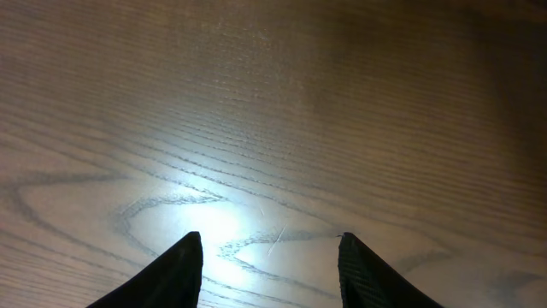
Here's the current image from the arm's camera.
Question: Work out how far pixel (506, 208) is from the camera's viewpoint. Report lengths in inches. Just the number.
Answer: 8.7

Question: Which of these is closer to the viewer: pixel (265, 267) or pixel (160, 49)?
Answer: pixel (160, 49)

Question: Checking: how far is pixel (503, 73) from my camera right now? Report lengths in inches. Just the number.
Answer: 8.0

